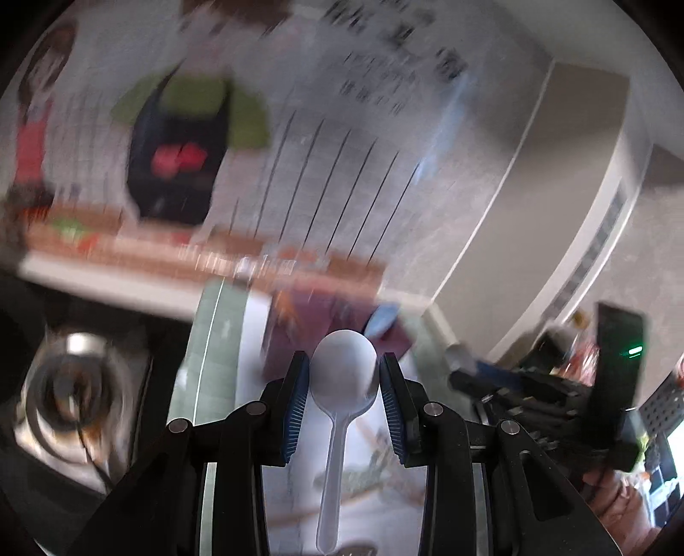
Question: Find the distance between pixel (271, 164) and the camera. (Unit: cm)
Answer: Approximately 33.3 centimetres.

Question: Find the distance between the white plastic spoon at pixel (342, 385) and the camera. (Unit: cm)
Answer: Approximately 11.3 centimetres.

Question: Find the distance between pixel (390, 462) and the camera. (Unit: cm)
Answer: Approximately 29.7 centimetres.

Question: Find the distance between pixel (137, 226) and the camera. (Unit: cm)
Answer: Approximately 33.1 centimetres.

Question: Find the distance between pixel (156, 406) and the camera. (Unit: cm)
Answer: Approximately 23.0 centimetres.

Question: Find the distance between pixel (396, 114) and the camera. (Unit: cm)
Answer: Approximately 31.5 centimetres.

